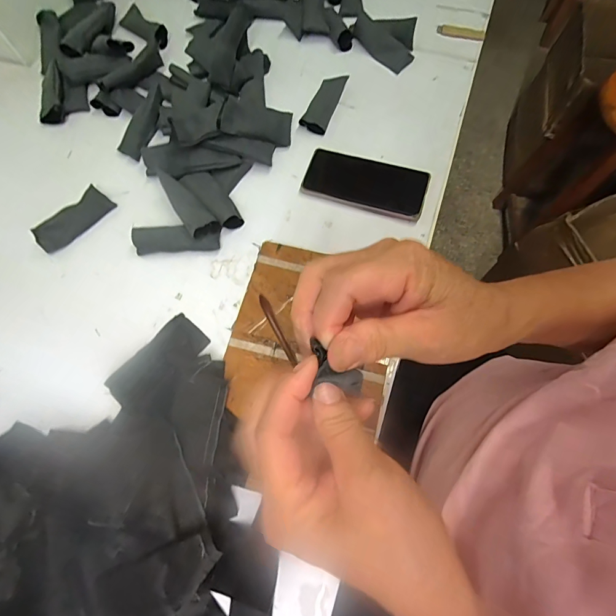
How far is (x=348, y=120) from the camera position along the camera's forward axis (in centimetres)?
54.2

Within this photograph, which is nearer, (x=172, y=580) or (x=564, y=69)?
(x=172, y=580)

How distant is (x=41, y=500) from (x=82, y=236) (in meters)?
0.31

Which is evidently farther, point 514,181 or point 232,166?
point 514,181

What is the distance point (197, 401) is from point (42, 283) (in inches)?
10.58

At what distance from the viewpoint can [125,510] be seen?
333mm

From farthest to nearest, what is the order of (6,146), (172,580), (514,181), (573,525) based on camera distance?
(514,181)
(6,146)
(172,580)
(573,525)

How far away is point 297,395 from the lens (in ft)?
0.52

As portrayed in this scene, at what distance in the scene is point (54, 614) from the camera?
0.32 m

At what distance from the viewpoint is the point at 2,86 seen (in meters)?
0.56

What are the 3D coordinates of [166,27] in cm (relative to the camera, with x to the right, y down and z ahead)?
(-23.6, -46.8, 59.5)

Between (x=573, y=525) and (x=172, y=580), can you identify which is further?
(x=172, y=580)

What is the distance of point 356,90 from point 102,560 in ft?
2.15

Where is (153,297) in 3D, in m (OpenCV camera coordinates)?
(-0.189, -0.013, 0.436)

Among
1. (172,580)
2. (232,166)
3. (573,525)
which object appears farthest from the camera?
(232,166)

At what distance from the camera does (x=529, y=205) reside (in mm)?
1285

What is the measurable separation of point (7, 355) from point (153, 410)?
20.2 centimetres

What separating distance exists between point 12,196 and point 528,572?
0.69 m

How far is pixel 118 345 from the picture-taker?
1.358 ft

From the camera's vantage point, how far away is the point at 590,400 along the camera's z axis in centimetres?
23.3

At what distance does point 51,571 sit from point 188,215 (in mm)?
381

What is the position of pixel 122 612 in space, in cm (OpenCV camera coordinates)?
(-16.3, 26.7, 31.2)

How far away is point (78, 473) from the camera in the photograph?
0.36 meters
